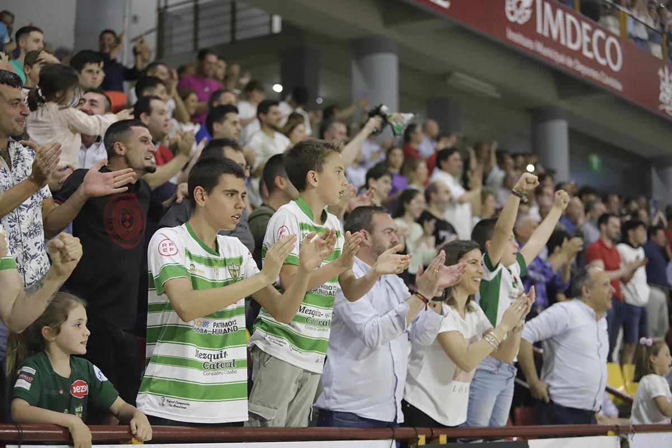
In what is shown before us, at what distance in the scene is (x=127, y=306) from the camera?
3908mm

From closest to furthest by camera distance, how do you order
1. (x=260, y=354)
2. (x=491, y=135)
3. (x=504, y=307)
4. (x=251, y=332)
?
(x=260, y=354) < (x=251, y=332) < (x=504, y=307) < (x=491, y=135)

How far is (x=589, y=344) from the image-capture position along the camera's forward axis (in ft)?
19.8

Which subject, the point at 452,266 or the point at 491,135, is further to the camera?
the point at 491,135

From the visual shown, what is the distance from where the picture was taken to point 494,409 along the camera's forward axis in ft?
17.9

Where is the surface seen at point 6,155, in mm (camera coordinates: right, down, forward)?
(-1477, -308, 3650)

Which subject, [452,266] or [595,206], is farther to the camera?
[595,206]

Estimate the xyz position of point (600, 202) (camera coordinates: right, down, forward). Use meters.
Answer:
(4.06, -0.33, 12.48)

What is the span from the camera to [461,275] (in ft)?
13.5

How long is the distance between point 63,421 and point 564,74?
14.2m

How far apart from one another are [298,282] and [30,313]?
3.44ft

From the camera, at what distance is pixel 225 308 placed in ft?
10.8

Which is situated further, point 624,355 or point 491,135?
point 491,135

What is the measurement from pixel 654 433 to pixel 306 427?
2.96 metres

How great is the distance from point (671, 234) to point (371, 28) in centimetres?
574

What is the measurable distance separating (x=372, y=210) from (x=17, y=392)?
217 centimetres

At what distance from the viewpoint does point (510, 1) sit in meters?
12.1

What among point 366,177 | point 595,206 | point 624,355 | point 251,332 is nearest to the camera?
point 251,332

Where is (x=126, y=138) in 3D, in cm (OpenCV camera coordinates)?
(-108, -44, 420)

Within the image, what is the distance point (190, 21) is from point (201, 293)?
1397 cm

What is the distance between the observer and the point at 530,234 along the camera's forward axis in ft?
25.1

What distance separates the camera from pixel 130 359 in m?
3.89

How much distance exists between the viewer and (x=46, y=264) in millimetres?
3658
